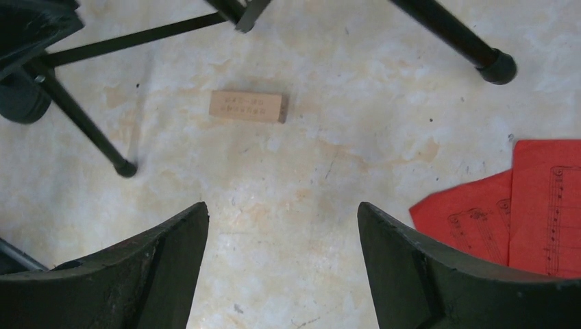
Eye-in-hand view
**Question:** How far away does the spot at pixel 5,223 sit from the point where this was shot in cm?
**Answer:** 41.6

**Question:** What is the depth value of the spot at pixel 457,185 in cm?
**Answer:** 23.0

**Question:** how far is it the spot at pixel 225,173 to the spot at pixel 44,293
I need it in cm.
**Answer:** 25.2

